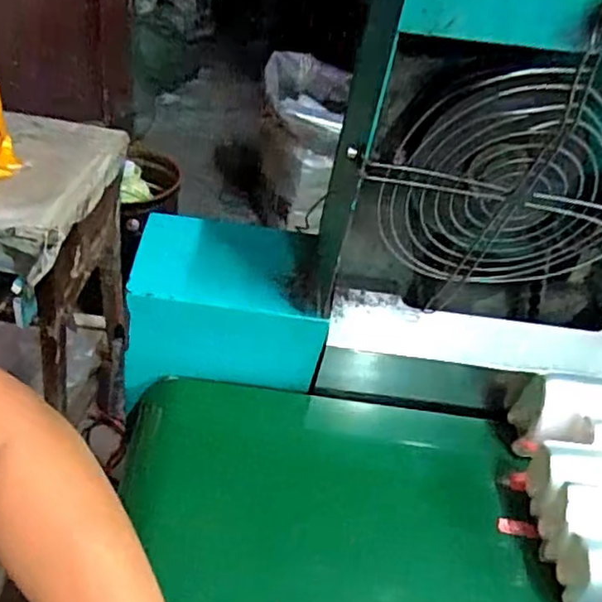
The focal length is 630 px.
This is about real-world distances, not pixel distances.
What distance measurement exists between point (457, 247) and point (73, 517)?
323mm

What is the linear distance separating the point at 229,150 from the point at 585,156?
1708mm

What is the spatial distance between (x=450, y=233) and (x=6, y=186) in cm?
78.9

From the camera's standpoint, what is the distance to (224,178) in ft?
6.917

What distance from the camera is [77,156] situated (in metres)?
1.081

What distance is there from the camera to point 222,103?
2.415 meters

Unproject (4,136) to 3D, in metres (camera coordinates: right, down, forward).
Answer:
(-0.481, -0.256, 0.988)

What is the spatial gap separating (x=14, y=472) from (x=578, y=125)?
1.220ft

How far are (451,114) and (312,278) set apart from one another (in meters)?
0.187

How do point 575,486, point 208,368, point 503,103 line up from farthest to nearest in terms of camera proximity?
point 208,368 > point 575,486 > point 503,103

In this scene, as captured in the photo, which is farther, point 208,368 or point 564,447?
point 208,368

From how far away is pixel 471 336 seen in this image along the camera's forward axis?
54.3 cm

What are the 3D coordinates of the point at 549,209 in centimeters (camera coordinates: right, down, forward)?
(15.5, -5.4, 45.1)

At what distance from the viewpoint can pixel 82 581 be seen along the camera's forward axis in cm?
28.4

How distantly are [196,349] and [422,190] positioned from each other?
0.736 feet

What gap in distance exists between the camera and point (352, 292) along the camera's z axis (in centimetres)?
53.7

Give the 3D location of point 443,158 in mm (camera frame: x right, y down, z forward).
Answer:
(83, -84, 431)

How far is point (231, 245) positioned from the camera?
0.580 m

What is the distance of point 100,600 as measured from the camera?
28.0cm

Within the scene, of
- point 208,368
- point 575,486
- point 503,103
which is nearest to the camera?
point 503,103

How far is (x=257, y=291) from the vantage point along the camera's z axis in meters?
0.535
